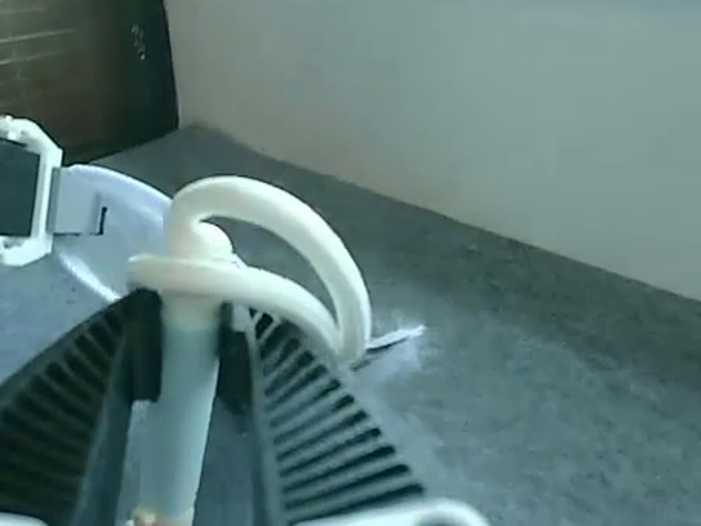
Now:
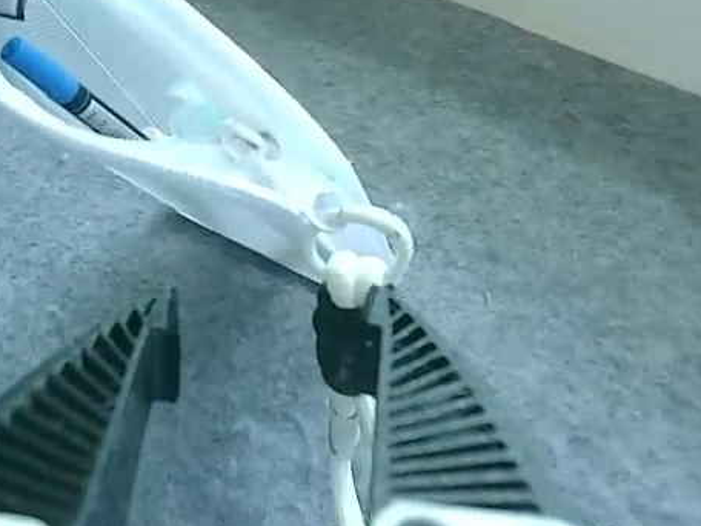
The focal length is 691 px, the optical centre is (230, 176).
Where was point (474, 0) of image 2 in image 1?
[414, 198]
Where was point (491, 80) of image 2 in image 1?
[430, 262]
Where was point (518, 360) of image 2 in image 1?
[459, 482]
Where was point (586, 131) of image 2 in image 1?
[506, 299]
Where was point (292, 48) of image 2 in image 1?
[271, 243]
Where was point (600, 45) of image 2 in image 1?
[514, 230]
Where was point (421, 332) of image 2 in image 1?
on the gripper
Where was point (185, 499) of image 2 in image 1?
out of view
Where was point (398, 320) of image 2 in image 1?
on the gripper
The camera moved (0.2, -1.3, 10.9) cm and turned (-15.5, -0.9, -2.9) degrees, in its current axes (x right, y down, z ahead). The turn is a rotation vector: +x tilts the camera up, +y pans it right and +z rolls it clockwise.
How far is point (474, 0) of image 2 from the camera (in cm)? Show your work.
Same point in image 1: (414, 198)
Lens distortion: small
Corrected for the turn = (414, 198) rotated by (15.5, 0.9, 2.9) degrees = (434, 18)
Parallax in x = 434 - 474 = -40 px
Pixels from centre = 434 - 230 = 204 px
Depth = (focal length × move right - pixels from centre × move ahead) / parallax = (691 × 0.2 - 204 × 10.9) / (-40) = (138.2 - 2223.6) / (-40) = -2085.4 / (-40) = 52.1 cm
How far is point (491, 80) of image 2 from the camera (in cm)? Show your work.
Same point in image 1: (430, 262)
Lens distortion: small
Corrected for the turn = (430, 262) rotated by (15.5, 0.9, 2.9) degrees = (442, 84)
Parallax in x = 442 - 491 = -49 px
Pixels from centre = 442 - 230 = 212 px
Depth = (focal length × move right - pixels from centre × move ahead) / parallax = (691 × 0.2 - 212 × 10.9) / (-49) = (138.2 - 2310.8) / (-49) = -2172.6 / (-49) = 44.3 cm
